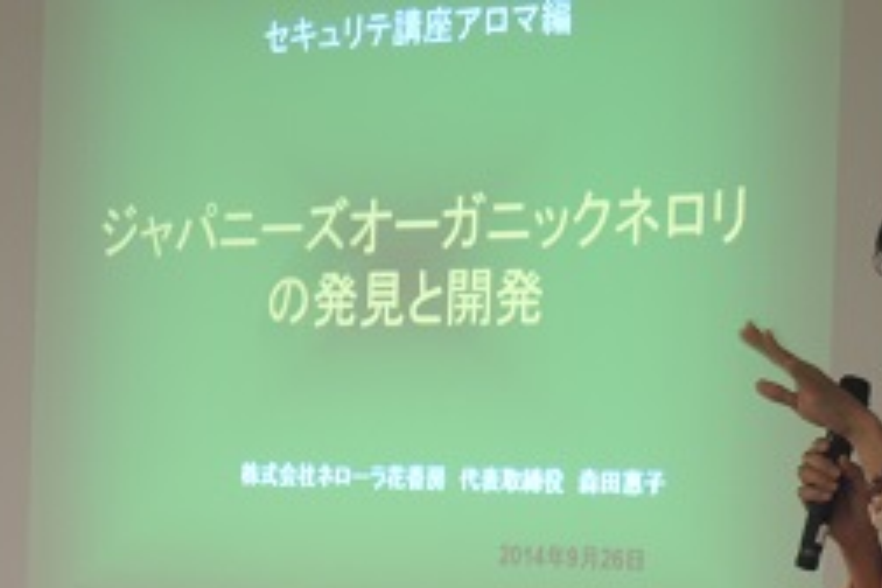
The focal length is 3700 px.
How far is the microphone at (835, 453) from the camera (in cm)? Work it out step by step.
Edges: (858, 375), (807, 571)
True size across the view ≈ 22.8 cm
Apparent size = √((858 − 807)² + (571 − 375)²) = 203 px
Depth = focal length × true size ÷ apparent size = 3700 × 22.8 ÷ 203 = 415.6 cm
